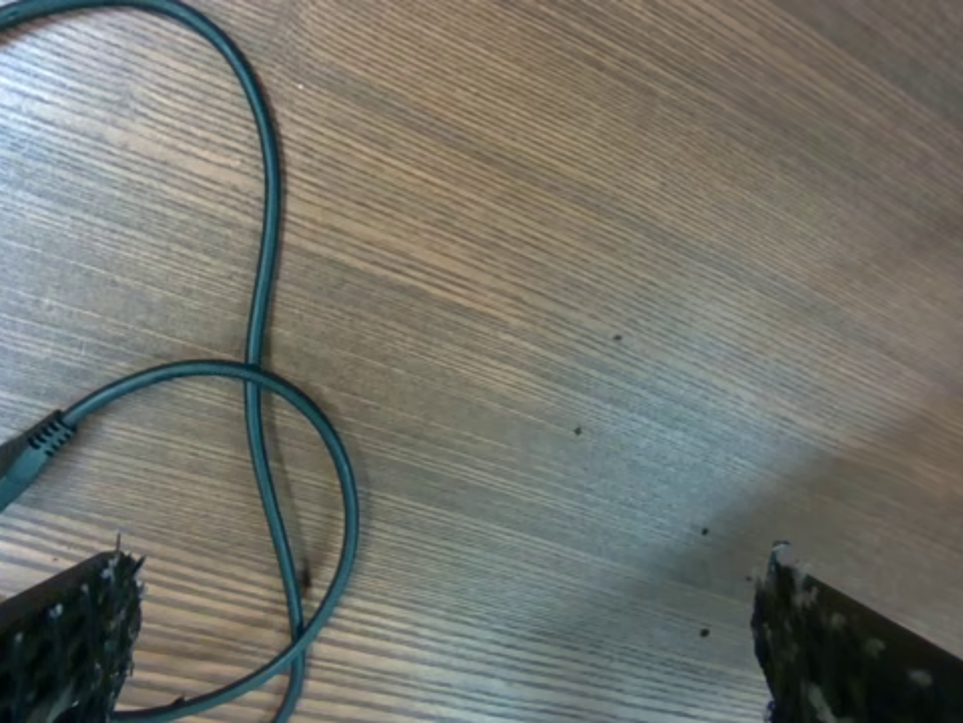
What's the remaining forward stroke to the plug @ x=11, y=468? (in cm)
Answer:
10.0 centimetres
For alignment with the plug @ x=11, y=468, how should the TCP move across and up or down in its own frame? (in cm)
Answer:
Left: 14.2 centimetres; down: 4.9 centimetres
